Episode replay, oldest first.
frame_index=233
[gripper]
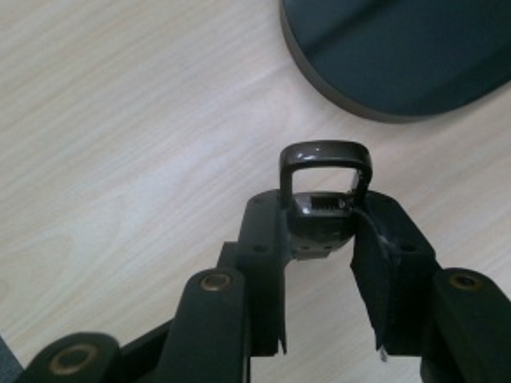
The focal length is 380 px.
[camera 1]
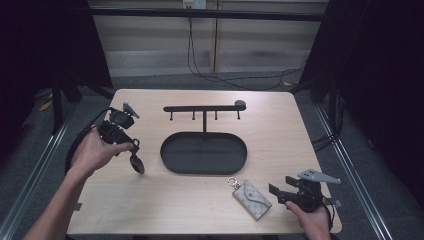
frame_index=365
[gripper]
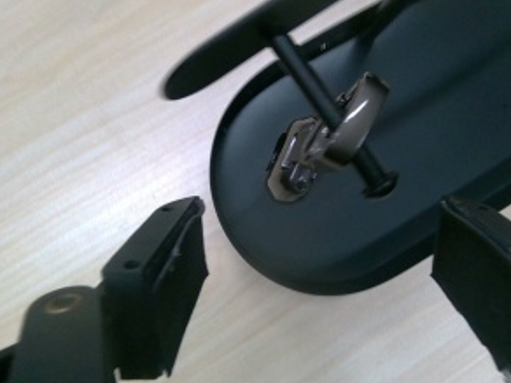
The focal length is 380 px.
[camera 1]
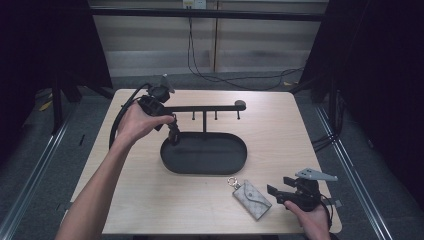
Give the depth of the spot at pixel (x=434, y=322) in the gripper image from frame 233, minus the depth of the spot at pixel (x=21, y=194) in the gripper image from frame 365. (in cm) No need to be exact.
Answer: -19 cm.
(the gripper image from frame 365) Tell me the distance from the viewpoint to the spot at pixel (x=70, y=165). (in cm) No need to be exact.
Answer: About 26 cm.
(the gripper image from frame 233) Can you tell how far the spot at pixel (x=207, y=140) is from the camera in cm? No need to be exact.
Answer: About 24 cm.
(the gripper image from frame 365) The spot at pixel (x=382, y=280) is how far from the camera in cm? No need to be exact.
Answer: About 25 cm.
